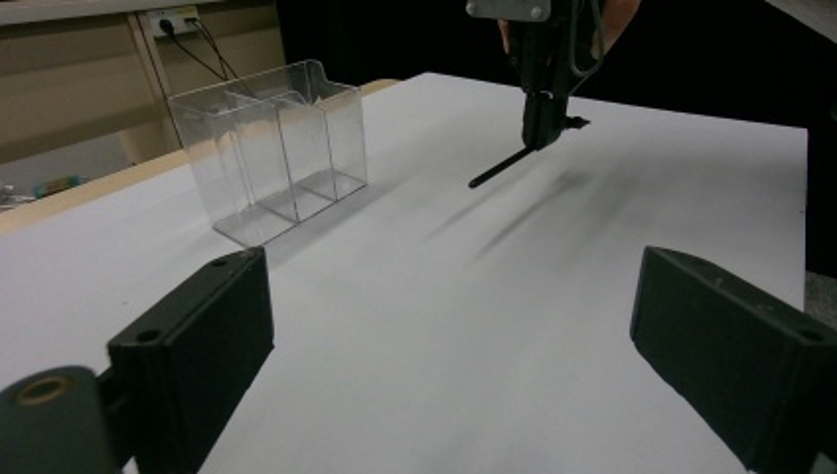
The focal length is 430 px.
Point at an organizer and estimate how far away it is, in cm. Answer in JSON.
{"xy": [269, 125], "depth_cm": 28.1}
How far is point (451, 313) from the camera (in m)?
0.255
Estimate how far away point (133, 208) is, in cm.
36.4
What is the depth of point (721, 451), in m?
0.183
